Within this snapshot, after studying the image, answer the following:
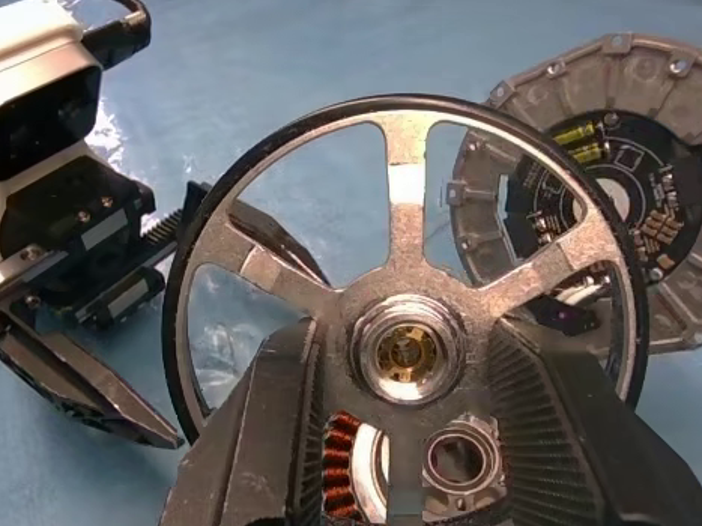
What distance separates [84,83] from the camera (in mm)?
182

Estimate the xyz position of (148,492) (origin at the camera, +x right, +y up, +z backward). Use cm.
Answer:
(-6.9, -7.8, -19.9)

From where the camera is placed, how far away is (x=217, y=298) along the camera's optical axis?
262 mm

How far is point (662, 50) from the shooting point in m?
0.149

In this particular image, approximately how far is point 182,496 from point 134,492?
0.157m

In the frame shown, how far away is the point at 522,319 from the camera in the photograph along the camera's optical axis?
0.313 feet

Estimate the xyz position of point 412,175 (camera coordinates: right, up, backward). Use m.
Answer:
(0.010, 0.014, -0.097)

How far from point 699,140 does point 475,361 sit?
0.098 meters

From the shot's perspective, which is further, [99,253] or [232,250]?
[99,253]

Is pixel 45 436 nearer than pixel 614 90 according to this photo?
No

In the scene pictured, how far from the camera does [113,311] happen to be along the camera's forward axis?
0.232m

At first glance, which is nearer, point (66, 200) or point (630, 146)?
point (630, 146)

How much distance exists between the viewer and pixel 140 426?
0.175 metres

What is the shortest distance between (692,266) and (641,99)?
4.6 cm

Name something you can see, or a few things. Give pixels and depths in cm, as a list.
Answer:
- spoked rotor (406, 211): 9.8 cm

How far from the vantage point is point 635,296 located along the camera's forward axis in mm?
100

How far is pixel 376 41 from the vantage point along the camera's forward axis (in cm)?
47.6

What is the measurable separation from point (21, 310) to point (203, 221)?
0.418ft
